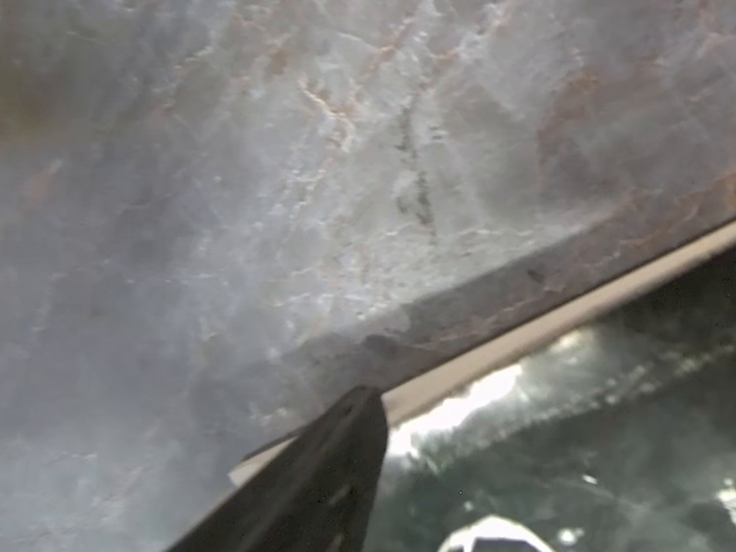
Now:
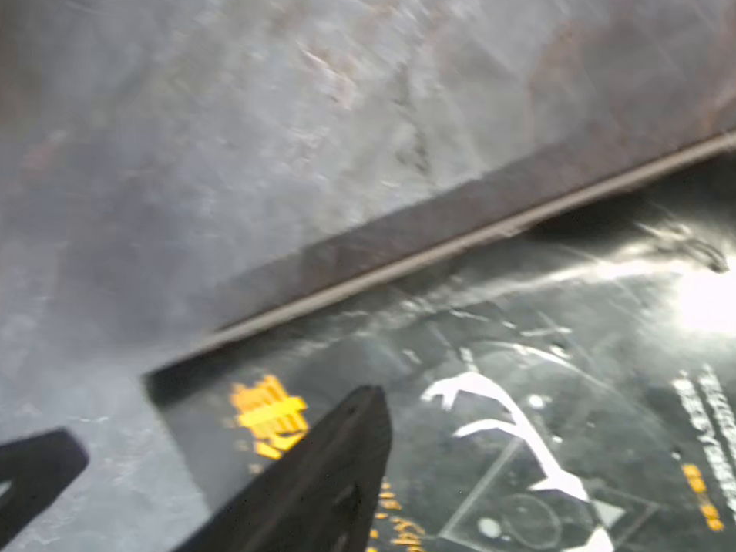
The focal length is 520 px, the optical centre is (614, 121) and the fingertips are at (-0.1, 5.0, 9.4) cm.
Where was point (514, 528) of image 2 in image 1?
out of view
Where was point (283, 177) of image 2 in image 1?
[278, 219]
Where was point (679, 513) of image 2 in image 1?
out of view
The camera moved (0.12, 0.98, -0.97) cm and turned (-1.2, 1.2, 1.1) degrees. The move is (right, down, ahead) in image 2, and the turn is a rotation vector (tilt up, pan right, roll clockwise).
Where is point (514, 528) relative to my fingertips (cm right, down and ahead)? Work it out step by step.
Match in image 1: out of view, so can't triangulate
Depth by eye ≈ 14.0 cm
Right of the camera ≈ -2.7 cm
Down from the camera ≈ 10.3 cm
From the fingertips = (right, down, depth) − fingertips = (-2.7, 10.3, 14.0) − (-0.1, 5.0, 9.4) = (-2.6, 5.3, 4.6) cm
Between the fingers? no
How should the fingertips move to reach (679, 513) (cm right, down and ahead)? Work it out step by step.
Match in image 1: out of view, so can't triangulate
Depth by eye ≈ 12.4 cm
Right of the camera ≈ 1.5 cm
Down from the camera ≈ 8.8 cm
From the fingertips = (right, down, depth) − fingertips = (1.5, 8.8, 12.4) − (-0.1, 5.0, 9.4) = (1.6, 3.8, 3.0) cm
Between the fingers? no
